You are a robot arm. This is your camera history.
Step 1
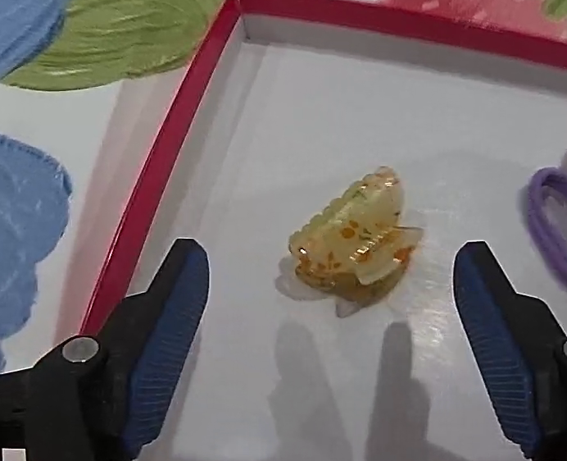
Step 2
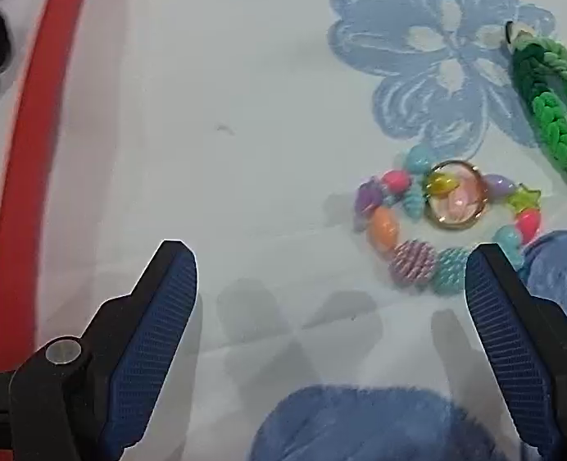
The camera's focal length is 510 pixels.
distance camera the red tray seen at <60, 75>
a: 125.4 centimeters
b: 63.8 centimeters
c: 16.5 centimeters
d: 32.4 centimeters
c
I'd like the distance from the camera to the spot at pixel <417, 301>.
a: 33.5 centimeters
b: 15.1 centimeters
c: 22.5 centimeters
b
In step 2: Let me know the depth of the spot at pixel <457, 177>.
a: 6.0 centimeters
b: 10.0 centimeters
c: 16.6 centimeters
c
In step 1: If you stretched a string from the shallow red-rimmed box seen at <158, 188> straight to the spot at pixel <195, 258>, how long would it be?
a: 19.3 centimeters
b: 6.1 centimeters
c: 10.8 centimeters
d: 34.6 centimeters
b
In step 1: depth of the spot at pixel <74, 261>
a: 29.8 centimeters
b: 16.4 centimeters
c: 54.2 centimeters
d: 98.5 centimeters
b
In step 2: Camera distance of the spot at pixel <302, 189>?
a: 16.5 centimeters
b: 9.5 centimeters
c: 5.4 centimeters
a
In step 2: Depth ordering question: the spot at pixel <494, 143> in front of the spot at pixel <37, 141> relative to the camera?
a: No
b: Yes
a
